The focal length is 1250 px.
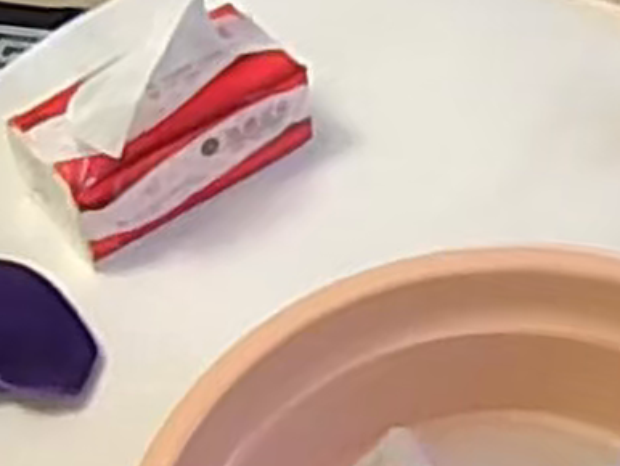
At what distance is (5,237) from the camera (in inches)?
31.44

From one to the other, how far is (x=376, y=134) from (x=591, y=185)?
15.4cm

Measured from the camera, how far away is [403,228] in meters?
0.860

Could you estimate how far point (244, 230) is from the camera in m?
0.840

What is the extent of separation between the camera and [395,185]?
86.2cm

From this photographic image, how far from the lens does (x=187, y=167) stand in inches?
31.36

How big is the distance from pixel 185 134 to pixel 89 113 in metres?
0.069

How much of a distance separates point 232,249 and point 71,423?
0.156m

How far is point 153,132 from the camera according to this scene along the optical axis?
0.769m

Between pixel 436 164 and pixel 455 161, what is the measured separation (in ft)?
0.047

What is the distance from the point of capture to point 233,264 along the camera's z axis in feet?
2.739

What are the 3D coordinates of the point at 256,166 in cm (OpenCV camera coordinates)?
(-3.6, -4.4, 83.7)

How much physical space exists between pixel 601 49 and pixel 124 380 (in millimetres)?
416

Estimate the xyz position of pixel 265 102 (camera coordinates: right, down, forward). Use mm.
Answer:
(-28, -84, 809)

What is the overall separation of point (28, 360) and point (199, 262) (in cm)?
15.0

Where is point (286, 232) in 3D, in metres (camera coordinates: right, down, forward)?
(-0.016, 0.000, 0.846)

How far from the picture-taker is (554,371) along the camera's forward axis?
867 mm

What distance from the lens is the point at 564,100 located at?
0.891 m
